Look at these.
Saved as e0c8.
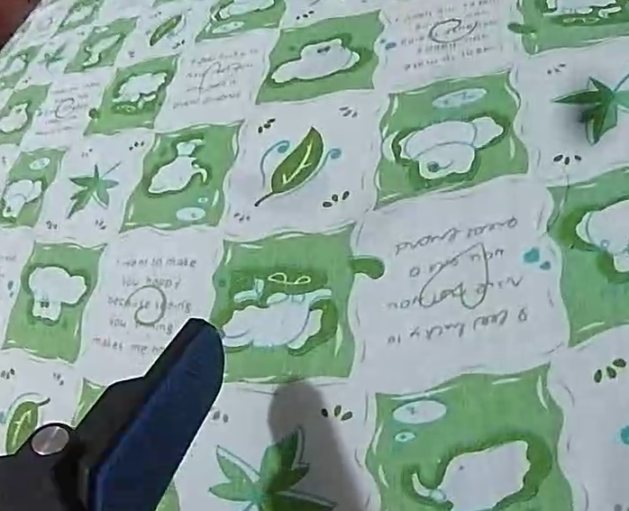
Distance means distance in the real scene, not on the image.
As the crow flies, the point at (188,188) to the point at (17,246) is 8.7 cm.
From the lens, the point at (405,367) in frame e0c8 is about 12.8 cm away.
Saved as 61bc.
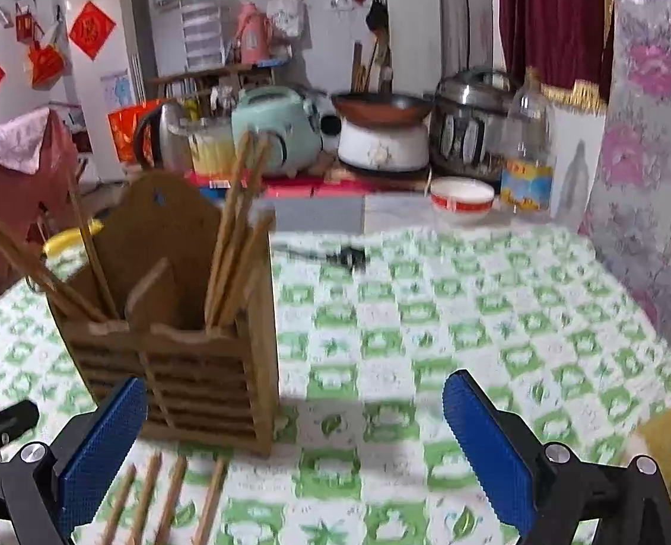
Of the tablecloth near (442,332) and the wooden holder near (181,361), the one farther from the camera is the tablecloth.
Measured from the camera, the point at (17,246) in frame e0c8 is 20.7 cm away.
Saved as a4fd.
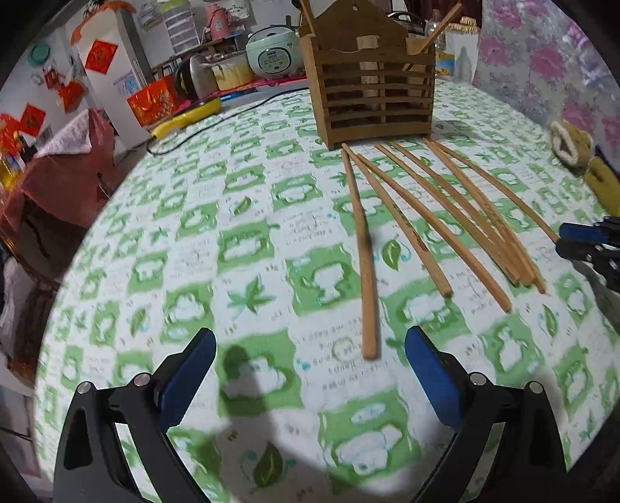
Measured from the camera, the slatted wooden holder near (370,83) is 19.4 cm away.
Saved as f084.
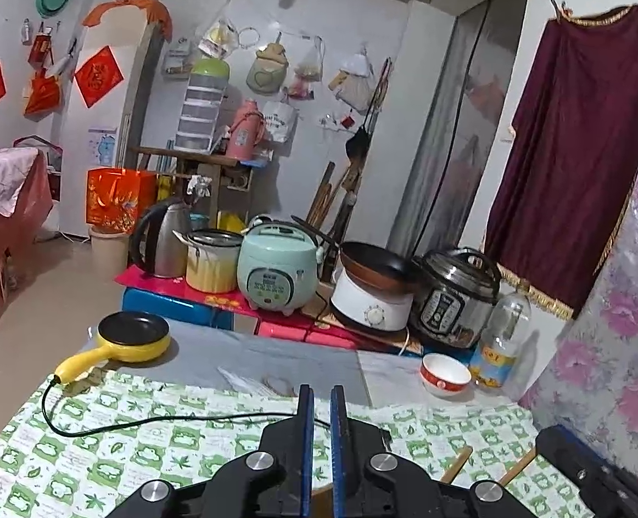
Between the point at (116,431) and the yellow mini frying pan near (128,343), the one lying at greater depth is the yellow mini frying pan near (128,343).
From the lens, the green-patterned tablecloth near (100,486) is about 26.7 cm away.
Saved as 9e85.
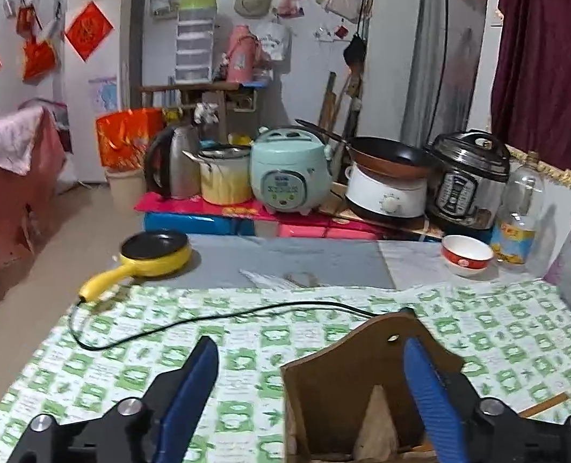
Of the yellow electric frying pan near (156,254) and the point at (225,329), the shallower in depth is the point at (225,329).
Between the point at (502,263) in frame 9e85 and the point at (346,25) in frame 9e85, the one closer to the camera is the point at (502,263) in frame 9e85.
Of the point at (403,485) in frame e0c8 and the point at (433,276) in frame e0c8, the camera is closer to the point at (403,485) in frame e0c8.
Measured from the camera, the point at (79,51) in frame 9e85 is 173.2 cm away.
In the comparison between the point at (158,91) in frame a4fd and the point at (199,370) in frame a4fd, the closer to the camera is the point at (199,370) in frame a4fd.
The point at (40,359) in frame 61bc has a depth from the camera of 30.5 cm.
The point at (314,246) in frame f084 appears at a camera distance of 85.4 cm.
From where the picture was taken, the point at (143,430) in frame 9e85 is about 6.8 cm away.
